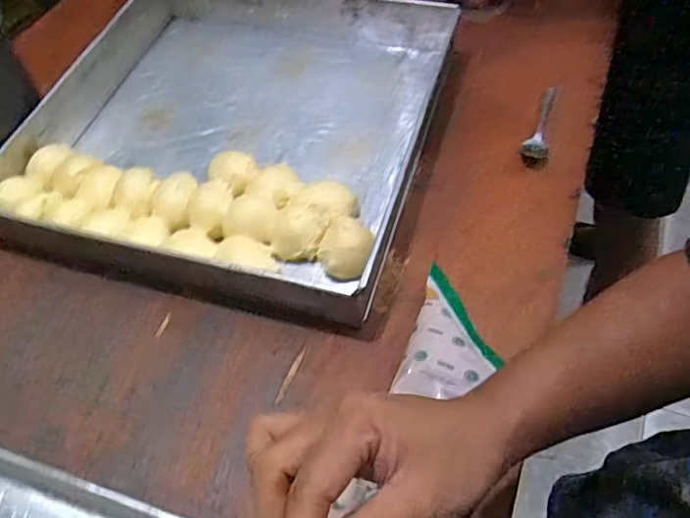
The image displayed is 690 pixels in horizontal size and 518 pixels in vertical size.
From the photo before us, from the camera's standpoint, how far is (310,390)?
1.549 feet

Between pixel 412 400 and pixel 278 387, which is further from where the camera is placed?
pixel 278 387

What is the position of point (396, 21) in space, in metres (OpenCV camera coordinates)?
(0.064, -0.295, 0.710)

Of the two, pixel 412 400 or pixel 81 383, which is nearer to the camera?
pixel 412 400

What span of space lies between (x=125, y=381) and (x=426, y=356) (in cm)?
26.1

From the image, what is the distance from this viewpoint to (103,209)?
58.1 centimetres

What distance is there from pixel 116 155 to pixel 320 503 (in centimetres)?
55.6

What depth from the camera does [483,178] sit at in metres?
0.611

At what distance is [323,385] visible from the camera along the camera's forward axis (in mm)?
474

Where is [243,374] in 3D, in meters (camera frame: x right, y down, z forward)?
(-0.087, 0.099, 0.492)

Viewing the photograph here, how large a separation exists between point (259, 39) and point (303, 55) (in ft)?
0.235

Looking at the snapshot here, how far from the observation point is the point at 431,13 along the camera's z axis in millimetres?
685

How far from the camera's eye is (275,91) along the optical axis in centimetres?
71.3

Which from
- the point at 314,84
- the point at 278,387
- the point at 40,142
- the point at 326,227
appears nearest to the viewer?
the point at 278,387

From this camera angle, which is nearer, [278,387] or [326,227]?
[278,387]

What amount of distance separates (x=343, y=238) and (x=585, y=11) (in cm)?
52.4

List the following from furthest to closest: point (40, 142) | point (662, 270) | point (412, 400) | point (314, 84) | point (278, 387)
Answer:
point (314, 84)
point (40, 142)
point (278, 387)
point (662, 270)
point (412, 400)

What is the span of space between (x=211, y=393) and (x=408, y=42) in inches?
19.52

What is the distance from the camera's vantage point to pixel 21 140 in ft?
2.020

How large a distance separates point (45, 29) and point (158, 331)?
0.734 m

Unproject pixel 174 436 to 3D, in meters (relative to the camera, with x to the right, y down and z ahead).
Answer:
(-0.138, 0.144, 0.466)

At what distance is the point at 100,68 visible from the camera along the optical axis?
731 millimetres

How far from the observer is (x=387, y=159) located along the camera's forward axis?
624 millimetres
